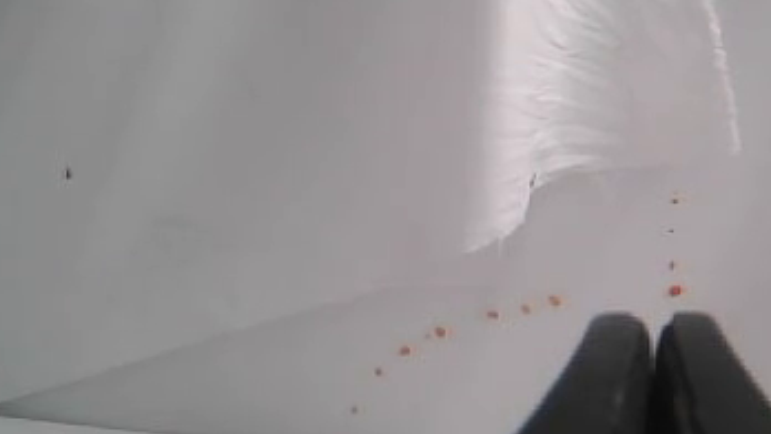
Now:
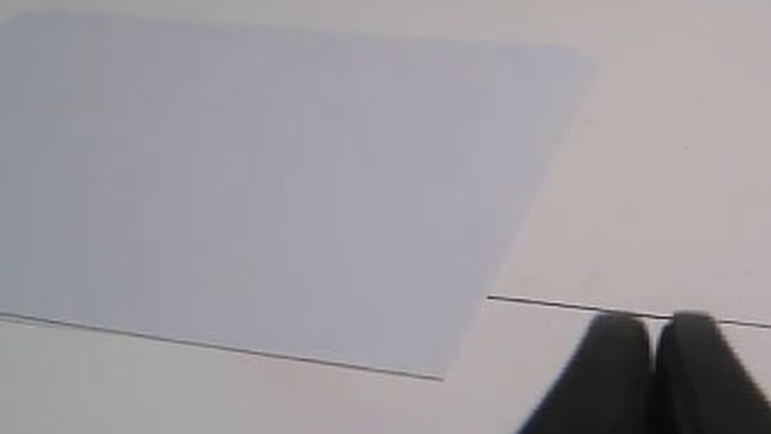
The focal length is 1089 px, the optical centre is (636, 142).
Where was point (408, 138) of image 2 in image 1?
out of view
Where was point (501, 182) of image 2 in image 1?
out of view
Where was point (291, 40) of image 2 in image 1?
out of view
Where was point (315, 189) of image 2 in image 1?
out of view
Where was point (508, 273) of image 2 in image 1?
out of view
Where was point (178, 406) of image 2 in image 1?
out of view
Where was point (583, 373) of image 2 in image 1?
on the gripper
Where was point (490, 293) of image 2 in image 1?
out of view
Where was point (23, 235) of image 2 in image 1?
out of view
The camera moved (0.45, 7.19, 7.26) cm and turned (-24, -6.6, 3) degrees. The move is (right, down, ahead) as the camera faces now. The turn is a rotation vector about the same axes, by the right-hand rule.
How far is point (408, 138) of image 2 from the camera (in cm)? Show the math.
In image 1: out of view, so can't triangulate
Depth ~ 46.4 cm
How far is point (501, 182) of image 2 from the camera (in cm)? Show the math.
In image 1: out of view, so can't triangulate
Depth ~ 43.7 cm
